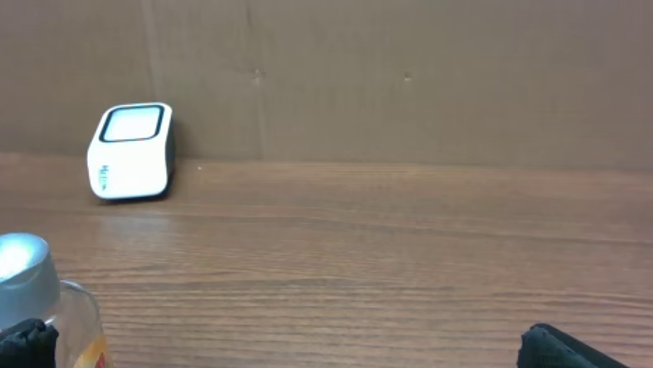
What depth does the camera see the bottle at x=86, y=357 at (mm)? About 192 mm.
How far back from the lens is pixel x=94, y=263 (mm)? Approximately 433 mm.
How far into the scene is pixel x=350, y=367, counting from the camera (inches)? 12.8 in, roughly.
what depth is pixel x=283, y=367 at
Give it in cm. 32.4 cm, roughly.
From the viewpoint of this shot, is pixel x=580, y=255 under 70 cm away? yes
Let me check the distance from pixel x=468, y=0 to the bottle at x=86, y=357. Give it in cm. Looks like 52.0 cm.
